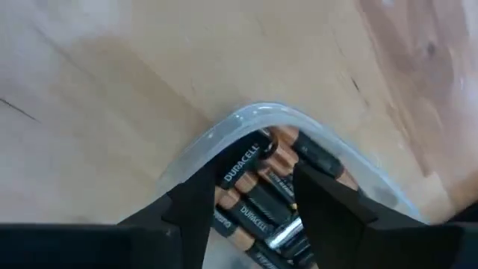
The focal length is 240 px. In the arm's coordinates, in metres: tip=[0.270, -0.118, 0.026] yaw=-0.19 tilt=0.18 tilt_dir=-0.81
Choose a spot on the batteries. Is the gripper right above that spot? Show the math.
Batteries: pixel (250, 190)
Spot straight below the gripper: (253, 156)
Offset right in the image: about -0.002 m
Offset up in the image: about -0.019 m
Image right, in the arm's axes = (cos(yaw), sin(yaw)) = (cos(-0.19), sin(-0.19)) = (0.982, -0.189)
Image up, in the arm's axes = (-sin(yaw), cos(yaw)) = (0.189, 0.982)
Move = offset right * image right + offset up * image up = -0.002 * (0.982, -0.189) + (-0.019) * (0.189, 0.982) = (-0.006, -0.018) m
Target = tip + move = (0.270, -0.118) + (-0.006, -0.018) = (0.264, -0.136) m
Distance to move = sqrt((-0.006)^2 + (-0.018)^2) = 0.019 m
Lined up (within 0.02 m)? 0.019 < 0.02, so yes
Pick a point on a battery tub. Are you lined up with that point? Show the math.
Battery tub: pixel (314, 123)
Spot straight below the gripper: (253, 156)
Offset right in the image: about 0.038 m
Offset up in the image: about 0.010 m
Image right, in the arm's axes = (cos(yaw), sin(yaw)) = (cos(-0.19), sin(-0.19)) = (0.982, -0.189)
Image up, in the arm's axes = (-sin(yaw), cos(yaw)) = (0.189, 0.982)
Move = offset right * image right + offset up * image up = 0.038 * (0.982, -0.189) + 0.010 * (0.189, 0.982) = (0.039, 0.003) m
Target = tip + move = (0.270, -0.118) + (0.039, 0.003) = (0.309, -0.115) m
Distance to move = sqrt(0.039^2 + 0.003^2) = 0.039 m
Lined up (within 0.02 m)? 0.039 >= 0.02, so no
